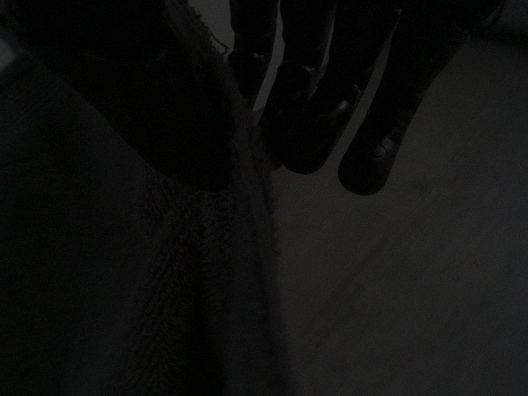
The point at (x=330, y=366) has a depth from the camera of 57.9 cm.
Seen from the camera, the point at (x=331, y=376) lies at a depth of 56.7 cm.
